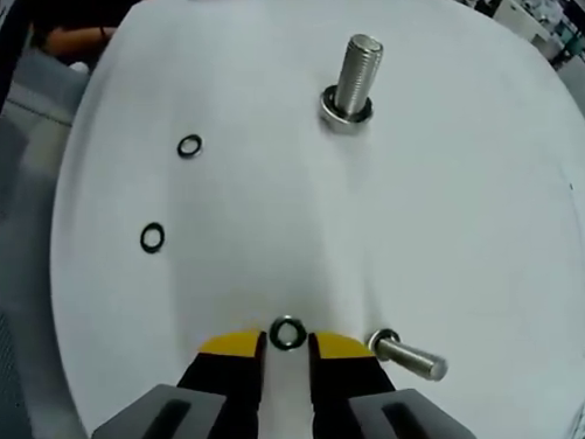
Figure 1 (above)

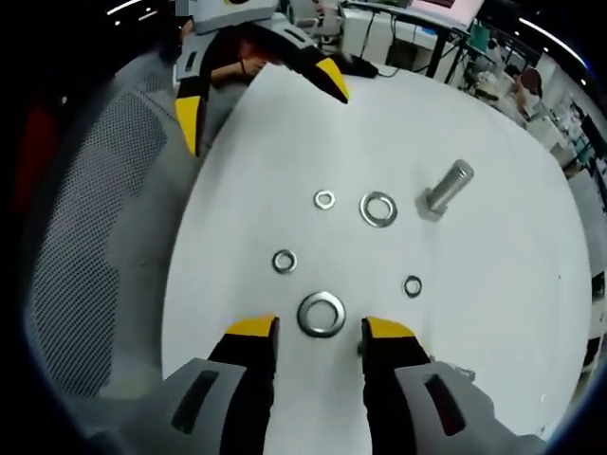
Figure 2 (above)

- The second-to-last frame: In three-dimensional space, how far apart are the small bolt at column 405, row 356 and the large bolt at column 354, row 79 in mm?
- 138 mm.
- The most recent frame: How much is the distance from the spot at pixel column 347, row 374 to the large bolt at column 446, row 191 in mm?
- 164 mm.
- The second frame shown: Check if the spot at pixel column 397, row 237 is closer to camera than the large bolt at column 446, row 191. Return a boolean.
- False
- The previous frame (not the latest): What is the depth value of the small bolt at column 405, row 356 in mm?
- 85 mm.
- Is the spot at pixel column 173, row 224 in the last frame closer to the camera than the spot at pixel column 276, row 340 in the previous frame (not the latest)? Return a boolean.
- False
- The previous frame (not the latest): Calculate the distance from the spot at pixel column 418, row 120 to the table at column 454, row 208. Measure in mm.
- 73 mm.
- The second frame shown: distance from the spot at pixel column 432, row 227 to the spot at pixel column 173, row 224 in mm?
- 297 mm.
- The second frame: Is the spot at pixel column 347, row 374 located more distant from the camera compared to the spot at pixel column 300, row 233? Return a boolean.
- False
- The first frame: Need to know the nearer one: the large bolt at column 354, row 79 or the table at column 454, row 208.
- The large bolt.
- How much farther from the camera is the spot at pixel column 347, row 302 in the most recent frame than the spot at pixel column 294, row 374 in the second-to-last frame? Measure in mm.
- 29 mm.
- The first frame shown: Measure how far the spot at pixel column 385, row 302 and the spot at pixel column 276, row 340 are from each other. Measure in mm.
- 63 mm.
